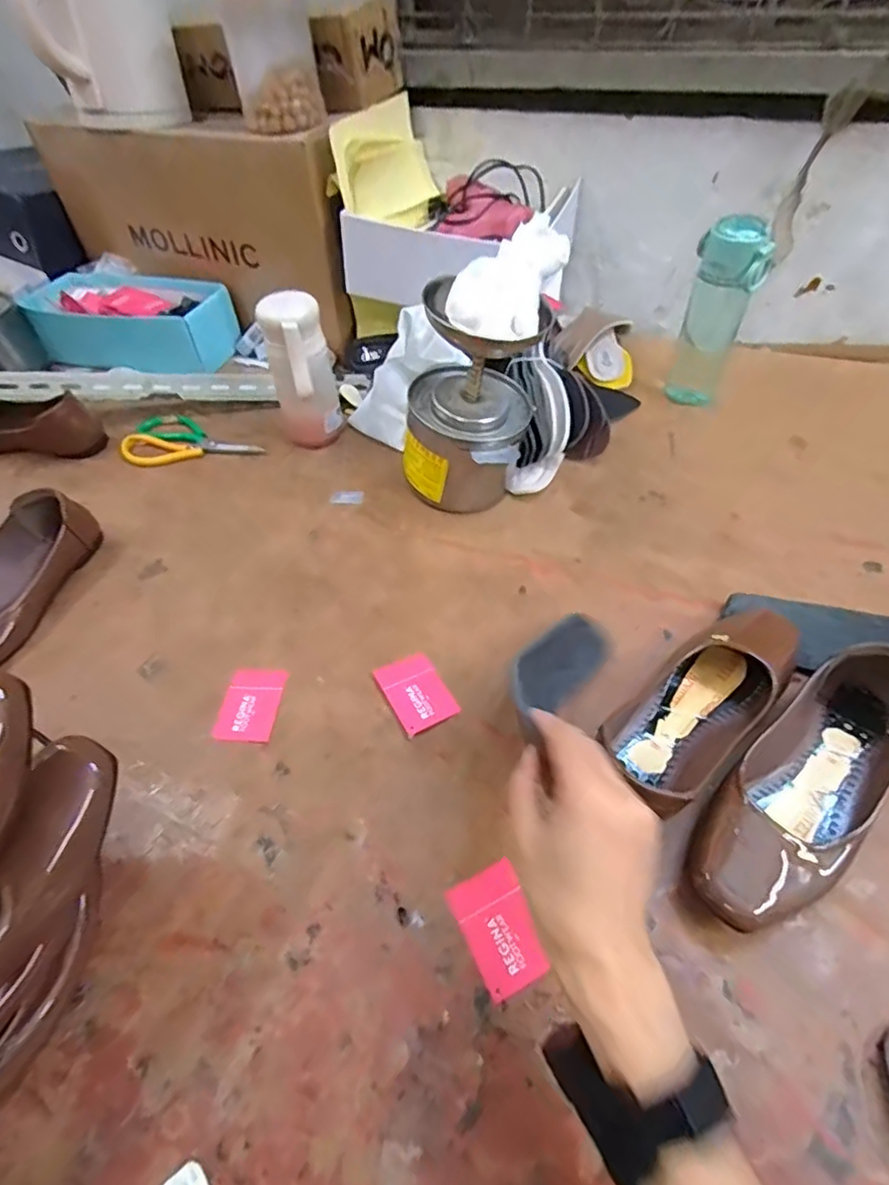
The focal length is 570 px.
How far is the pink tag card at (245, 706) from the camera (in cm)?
52.2
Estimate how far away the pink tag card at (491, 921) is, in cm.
39.8
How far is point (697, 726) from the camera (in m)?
0.460
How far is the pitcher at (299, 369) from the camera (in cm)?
70.4
